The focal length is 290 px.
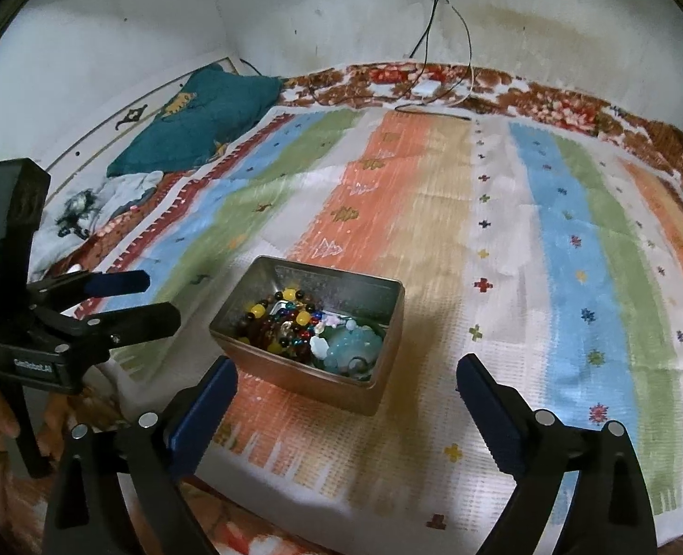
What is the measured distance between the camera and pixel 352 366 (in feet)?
0.811

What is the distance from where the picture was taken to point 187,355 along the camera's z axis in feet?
0.882

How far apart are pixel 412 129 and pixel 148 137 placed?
0.756m

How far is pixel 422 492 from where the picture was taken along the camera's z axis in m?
0.154

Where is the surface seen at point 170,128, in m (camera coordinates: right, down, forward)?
(-0.511, -0.442, 0.657)

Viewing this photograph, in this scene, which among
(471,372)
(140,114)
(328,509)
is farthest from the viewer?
(140,114)

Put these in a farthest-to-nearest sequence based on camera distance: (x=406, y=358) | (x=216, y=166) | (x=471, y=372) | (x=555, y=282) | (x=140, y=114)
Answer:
(x=140, y=114)
(x=216, y=166)
(x=555, y=282)
(x=406, y=358)
(x=471, y=372)

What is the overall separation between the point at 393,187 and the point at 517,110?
0.576 metres

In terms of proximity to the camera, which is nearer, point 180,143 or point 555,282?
point 555,282

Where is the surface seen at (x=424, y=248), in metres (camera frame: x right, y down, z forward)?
(0.099, -0.035, 0.332)

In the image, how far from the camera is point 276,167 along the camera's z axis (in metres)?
0.541

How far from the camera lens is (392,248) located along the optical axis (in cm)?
34.0

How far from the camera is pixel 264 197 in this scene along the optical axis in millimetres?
464

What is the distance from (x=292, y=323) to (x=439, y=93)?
32.88 inches

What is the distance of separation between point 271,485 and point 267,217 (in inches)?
14.16

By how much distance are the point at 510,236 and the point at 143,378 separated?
18.31 inches

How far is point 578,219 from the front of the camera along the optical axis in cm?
31.6

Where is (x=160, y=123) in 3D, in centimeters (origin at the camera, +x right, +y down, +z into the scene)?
(-57.9, -49.0, 68.1)

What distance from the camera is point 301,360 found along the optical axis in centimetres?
26.1

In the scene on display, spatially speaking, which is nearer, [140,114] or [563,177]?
[563,177]

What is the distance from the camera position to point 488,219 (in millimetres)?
346

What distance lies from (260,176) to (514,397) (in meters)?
0.552

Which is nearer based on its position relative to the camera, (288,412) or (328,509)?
(328,509)
